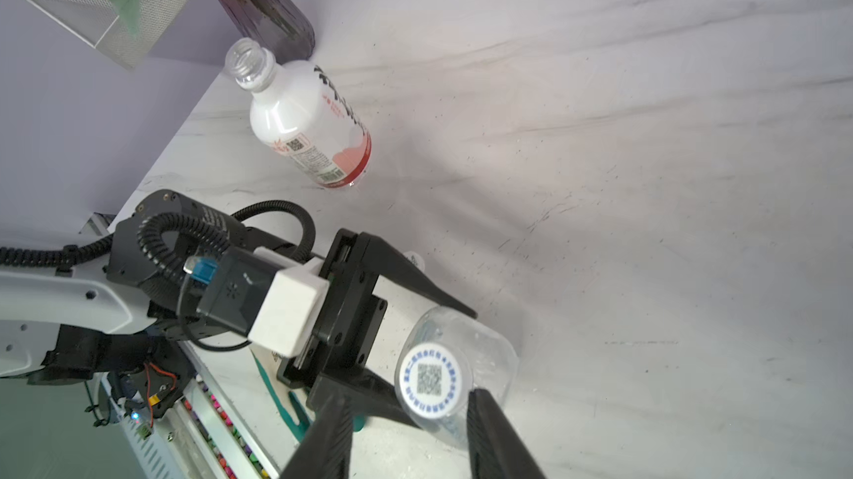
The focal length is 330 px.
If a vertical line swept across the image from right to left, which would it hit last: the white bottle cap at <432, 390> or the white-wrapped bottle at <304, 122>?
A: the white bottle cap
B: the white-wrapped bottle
B
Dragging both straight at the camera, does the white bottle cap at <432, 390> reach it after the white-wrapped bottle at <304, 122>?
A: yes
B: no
B
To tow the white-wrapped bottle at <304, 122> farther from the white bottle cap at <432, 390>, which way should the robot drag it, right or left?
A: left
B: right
A
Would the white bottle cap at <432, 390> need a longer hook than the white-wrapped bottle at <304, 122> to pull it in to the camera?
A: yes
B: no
B
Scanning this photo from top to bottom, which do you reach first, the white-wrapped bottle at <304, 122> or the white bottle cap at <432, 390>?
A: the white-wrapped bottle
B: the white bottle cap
A
